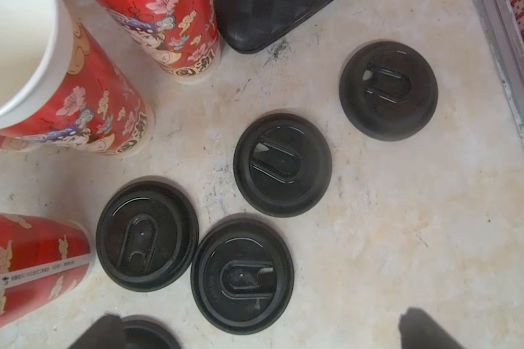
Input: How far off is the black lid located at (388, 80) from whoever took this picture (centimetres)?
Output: Approx. 30.2 centimetres
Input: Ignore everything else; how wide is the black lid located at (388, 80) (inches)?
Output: Approx. 3.4 inches
